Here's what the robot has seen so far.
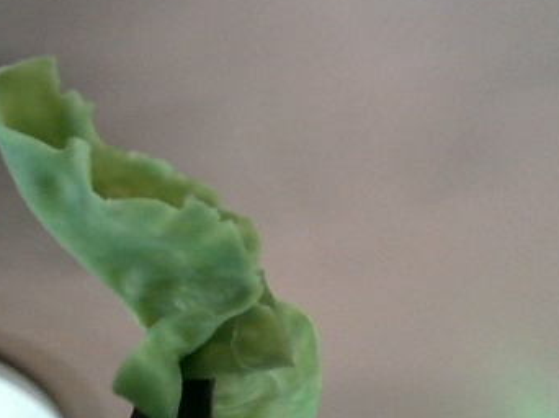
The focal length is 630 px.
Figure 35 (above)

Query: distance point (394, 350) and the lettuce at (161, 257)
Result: 289 mm
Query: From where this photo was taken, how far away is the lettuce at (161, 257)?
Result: 132 mm
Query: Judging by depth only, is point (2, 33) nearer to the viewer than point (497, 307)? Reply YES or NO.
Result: YES
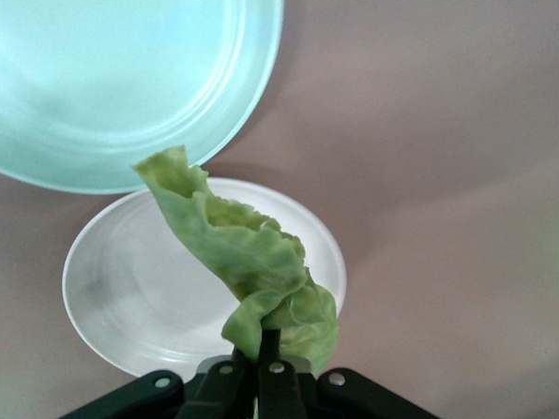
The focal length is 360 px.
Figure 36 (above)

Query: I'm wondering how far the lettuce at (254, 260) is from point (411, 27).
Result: 166 mm
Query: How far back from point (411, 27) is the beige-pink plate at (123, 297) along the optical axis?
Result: 64 mm
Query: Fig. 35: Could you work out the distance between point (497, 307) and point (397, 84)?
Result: 160 mm
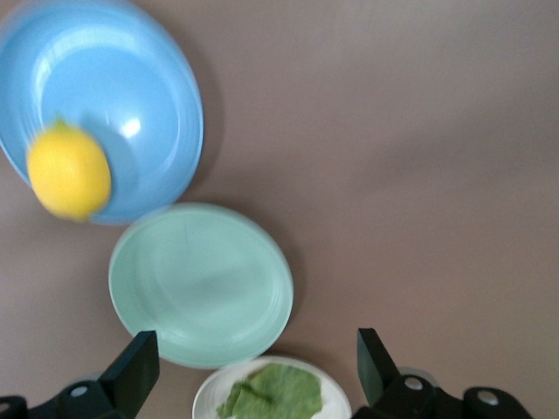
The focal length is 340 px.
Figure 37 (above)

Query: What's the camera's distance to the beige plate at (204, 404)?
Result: 416 mm
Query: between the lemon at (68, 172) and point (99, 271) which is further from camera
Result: Point (99, 271)
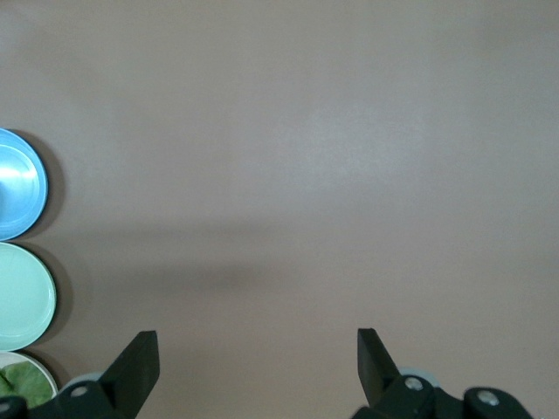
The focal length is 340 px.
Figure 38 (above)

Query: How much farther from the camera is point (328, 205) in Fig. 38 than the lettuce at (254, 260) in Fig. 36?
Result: 456 mm
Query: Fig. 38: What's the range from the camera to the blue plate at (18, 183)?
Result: 583 mm
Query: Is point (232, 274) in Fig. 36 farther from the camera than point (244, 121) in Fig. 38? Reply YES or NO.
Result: NO
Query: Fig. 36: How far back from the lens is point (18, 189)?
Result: 226 mm
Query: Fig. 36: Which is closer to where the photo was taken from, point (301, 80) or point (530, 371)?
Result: Point (301, 80)
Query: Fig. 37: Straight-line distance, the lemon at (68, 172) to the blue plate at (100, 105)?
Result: 71 mm
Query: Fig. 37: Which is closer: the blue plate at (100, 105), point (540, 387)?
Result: The blue plate at (100, 105)
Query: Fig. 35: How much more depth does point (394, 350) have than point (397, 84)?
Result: 114 mm
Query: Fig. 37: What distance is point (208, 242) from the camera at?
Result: 355 mm
